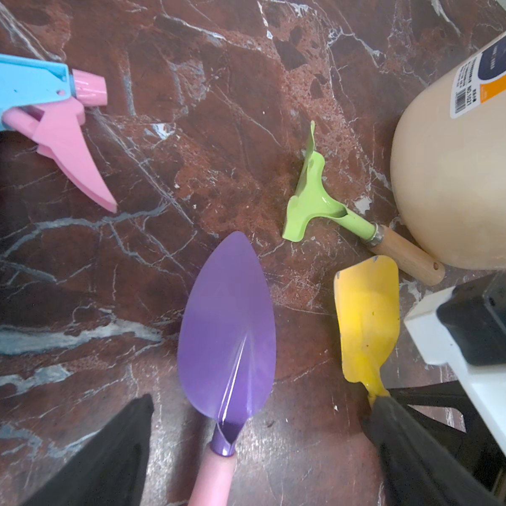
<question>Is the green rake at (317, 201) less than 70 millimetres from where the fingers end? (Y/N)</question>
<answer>N</answer>
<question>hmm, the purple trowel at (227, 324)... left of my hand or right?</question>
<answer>left</answer>
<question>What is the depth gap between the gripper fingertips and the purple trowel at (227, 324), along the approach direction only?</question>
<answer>59 millimetres</answer>
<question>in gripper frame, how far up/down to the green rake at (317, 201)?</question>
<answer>up 23 millimetres</answer>
